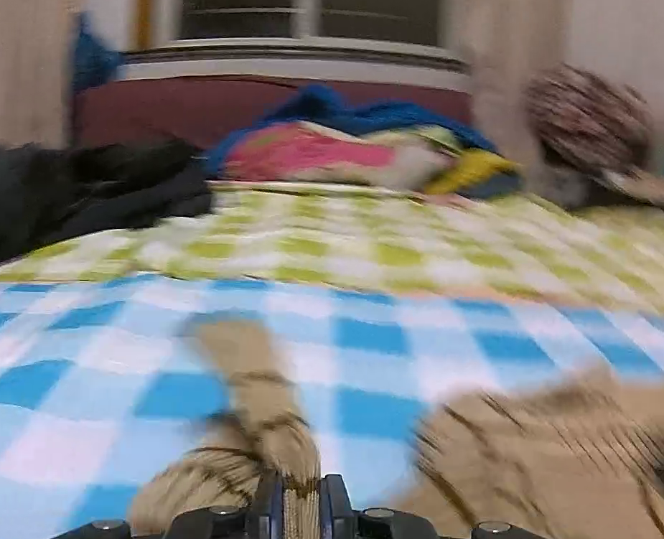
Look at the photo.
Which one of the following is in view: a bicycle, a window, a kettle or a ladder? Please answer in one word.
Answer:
Window
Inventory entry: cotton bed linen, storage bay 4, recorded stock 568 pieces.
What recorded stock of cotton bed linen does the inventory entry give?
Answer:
568 pieces
Is pixel (594, 297) further back in the scene than pixel (259, 17)?
Answer:
No
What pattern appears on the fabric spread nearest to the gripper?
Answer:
The fabric has a checked pattern of blue and white.
I want to know how far the blue-checked blanket at (69, 351) is from the camera.
Answer:
Roughly 32.5 centimetres
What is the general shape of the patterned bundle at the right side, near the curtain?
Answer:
The bundle has a roughly rounded shape.
